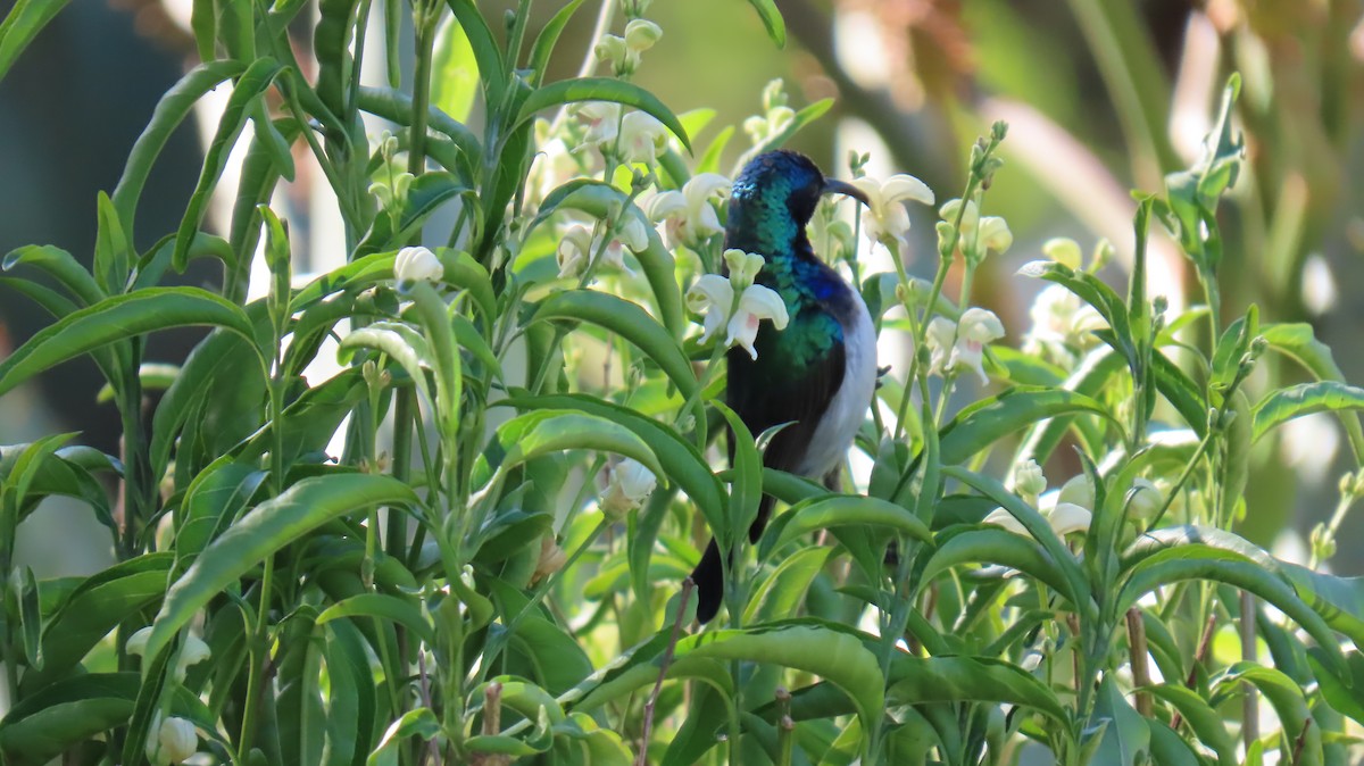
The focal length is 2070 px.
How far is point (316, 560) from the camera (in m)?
0.486
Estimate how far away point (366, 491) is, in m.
0.428
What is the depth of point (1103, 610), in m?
0.476
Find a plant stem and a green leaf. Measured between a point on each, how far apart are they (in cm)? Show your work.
Plant stem: at (663, 674), depth ≈ 44.5 cm
Green leaf: at (757, 648), depth ≈ 44.7 cm
Offset in the image plane ≈ 2.1 cm
Depth offset = 44.7 - 44.5 = 0.2 cm
Straight-line distance = sqrt(offset in the image plane^2 + depth offset^2) = sqrt(2.1^2 + 0.2^2) = 2.1 cm
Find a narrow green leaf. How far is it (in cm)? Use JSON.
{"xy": [271, 539], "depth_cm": 41.8}
